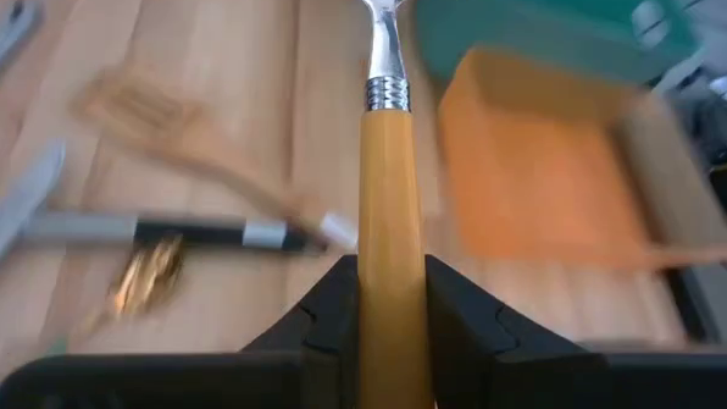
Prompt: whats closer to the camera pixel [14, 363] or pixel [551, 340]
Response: pixel [551, 340]

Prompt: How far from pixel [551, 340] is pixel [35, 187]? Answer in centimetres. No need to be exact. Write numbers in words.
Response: twenty-eight centimetres

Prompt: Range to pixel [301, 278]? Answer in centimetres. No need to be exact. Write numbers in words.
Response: twenty-eight centimetres

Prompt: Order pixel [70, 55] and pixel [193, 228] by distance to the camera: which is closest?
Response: pixel [193, 228]

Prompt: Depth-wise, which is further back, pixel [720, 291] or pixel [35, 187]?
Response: pixel [720, 291]

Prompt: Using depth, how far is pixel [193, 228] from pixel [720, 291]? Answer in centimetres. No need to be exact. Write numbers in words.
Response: fifty-one centimetres

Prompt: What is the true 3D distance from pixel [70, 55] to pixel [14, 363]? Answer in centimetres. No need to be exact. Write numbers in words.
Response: twenty-two centimetres

